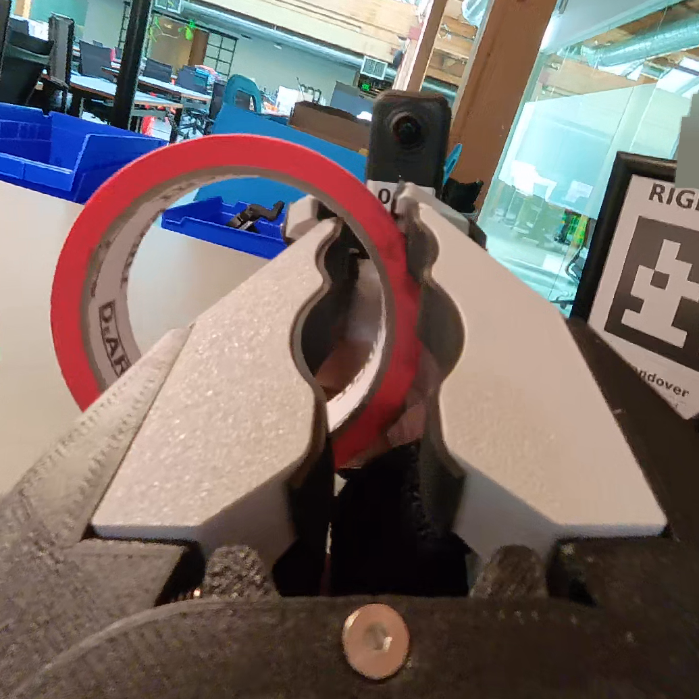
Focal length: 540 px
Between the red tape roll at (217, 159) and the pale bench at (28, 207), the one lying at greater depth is the pale bench.
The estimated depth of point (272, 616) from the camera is 57 millimetres.
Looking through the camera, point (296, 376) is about 86 millimetres away.
